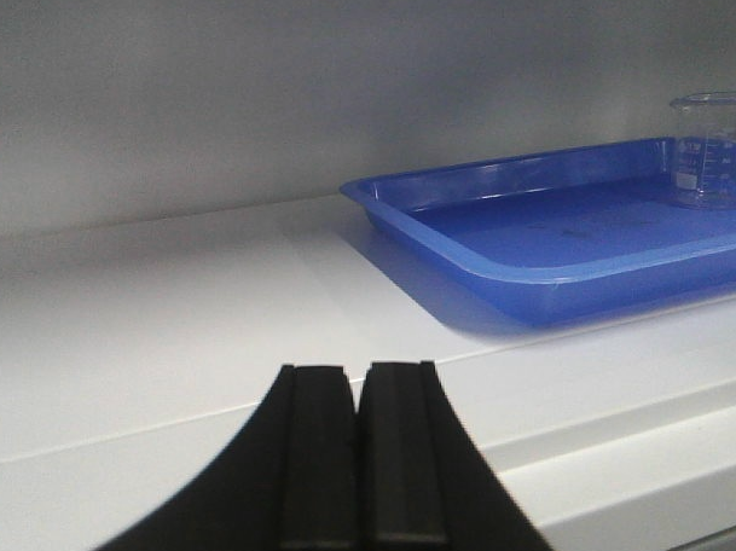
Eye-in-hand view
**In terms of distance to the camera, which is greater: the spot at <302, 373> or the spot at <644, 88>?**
The spot at <644, 88>.

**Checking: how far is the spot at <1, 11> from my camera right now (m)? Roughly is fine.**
Approximately 0.45 m.

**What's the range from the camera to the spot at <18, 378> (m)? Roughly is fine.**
Approximately 0.26 m.

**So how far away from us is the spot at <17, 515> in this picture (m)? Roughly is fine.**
Approximately 0.18 m.

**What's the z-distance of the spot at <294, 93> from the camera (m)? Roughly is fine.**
Approximately 0.55 m.

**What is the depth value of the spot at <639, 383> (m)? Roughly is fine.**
Approximately 0.22 m.

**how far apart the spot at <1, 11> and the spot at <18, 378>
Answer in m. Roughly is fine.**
Approximately 0.34 m.

